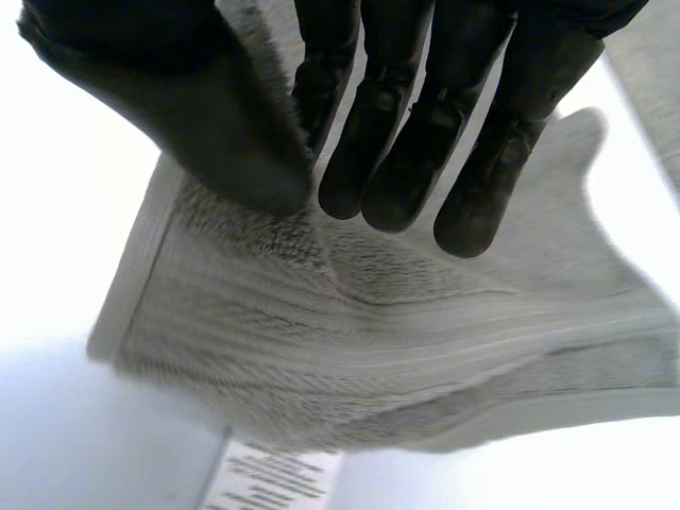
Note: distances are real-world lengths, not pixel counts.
Prompt: What's the spatial distance between the spot at pixel 627,51 and the spot at pixel 628,189? Answer in a sentence.
Response: I'd say 10.6 inches.

Prompt: What's the spatial distance between the spot at pixel 624,82 and the spot at pixel 643,206? Answer in a sentence.
Response: I'd say 9.6 inches.

Prompt: What's the spatial distance between the spot at pixel 657,46 and the spot at pixel 590,472? Answer in a sentence.
Response: I'd say 22.5 inches.

Prompt: please estimate depth for the spot at pixel 657,46
Tell me briefly.
Response: Maybe 22.3 inches.

Prompt: Tell me how far into the scene the spot at pixel 608,396 sits, measured from the camera. Tell me briefly.
Response: Roughly 13.4 inches from the viewpoint.

Prompt: Given 10 inches, is the spot at pixel 628,189 nearer the camera than that?
Response: nope

